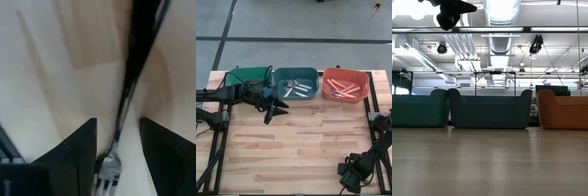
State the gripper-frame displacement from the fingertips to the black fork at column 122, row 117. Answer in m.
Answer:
left 0.001 metres, then up 0.006 metres, then forward 0.002 metres
